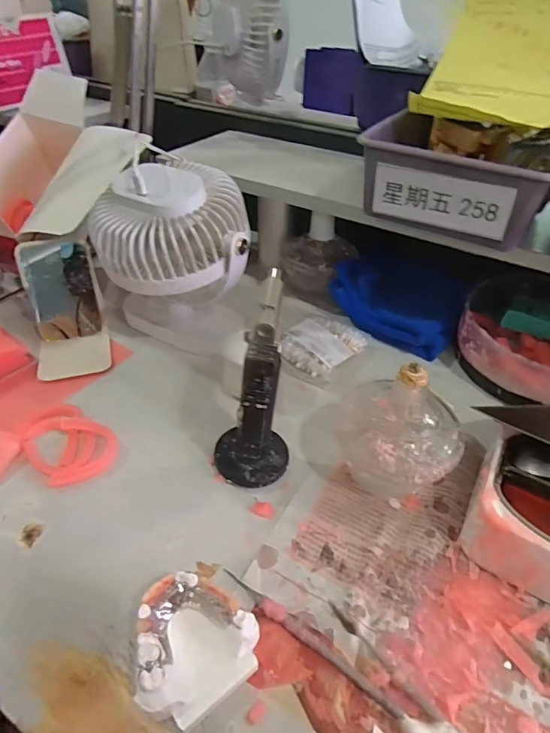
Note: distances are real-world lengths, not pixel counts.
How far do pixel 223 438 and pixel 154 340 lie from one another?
193mm

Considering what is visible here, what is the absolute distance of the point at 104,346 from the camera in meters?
0.477

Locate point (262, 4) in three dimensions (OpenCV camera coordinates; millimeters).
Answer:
(-18, -519, 636)

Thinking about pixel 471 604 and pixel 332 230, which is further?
pixel 332 230

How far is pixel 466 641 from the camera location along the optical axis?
271 mm

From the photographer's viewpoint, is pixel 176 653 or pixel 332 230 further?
pixel 332 230

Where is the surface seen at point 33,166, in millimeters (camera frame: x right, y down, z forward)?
(-315, -261, 579)

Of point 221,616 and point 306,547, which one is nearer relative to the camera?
point 221,616

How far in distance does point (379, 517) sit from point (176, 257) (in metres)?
0.270

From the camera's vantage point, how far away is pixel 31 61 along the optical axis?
727 mm

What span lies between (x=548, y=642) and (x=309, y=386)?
0.855 ft

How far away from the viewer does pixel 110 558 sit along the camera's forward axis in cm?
30.8

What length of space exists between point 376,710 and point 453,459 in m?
0.158

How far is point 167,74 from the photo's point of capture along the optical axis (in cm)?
78.7

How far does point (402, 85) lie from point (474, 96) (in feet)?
0.485

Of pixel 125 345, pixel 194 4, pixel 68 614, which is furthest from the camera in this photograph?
pixel 194 4

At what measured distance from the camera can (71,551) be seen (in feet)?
1.019

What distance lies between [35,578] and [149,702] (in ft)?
0.392

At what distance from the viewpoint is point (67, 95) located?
532 millimetres

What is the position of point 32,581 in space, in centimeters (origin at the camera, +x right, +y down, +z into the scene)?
(-16.2, 14.4, 29.7)

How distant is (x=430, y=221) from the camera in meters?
0.388

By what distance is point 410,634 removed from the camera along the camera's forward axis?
10.79 inches

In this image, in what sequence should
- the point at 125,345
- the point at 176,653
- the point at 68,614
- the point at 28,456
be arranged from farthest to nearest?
1. the point at 125,345
2. the point at 28,456
3. the point at 68,614
4. the point at 176,653
